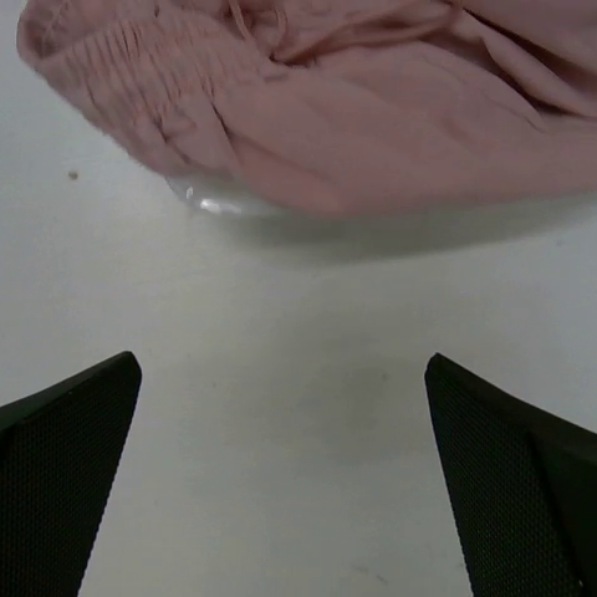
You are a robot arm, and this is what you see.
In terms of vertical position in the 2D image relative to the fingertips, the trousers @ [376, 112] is further up.
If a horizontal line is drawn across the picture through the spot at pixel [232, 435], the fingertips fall above it.
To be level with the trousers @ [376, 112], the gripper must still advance 0.136 metres.
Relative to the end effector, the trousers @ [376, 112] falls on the right.
